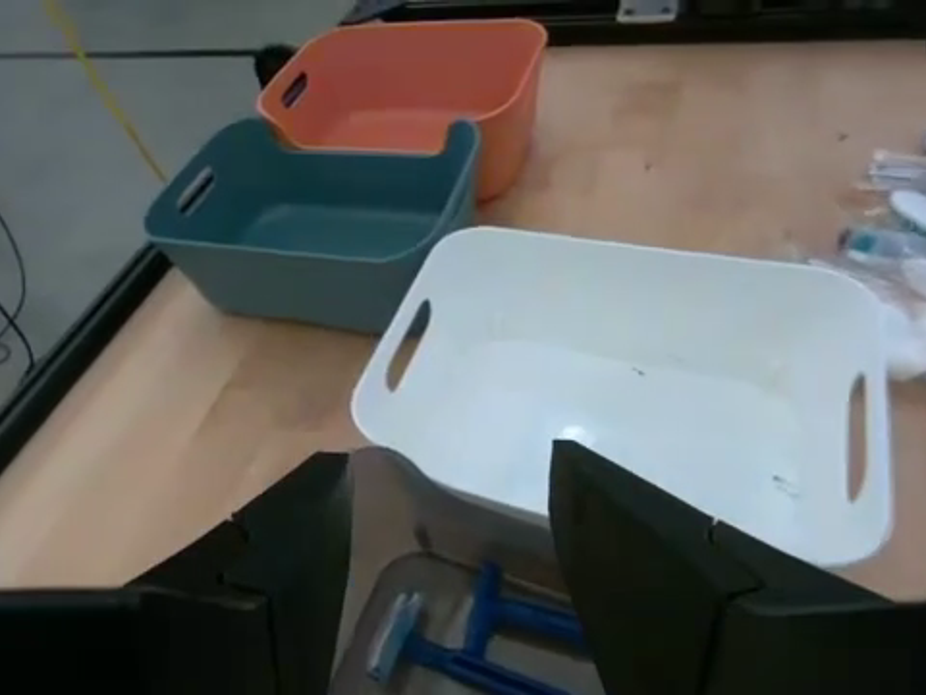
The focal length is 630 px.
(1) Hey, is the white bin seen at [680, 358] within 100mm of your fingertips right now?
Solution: No
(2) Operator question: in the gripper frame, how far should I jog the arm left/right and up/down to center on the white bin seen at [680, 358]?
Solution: 142mm to the right, 59mm down
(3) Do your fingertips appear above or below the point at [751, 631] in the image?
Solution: Above
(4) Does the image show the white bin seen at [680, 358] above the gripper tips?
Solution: Yes
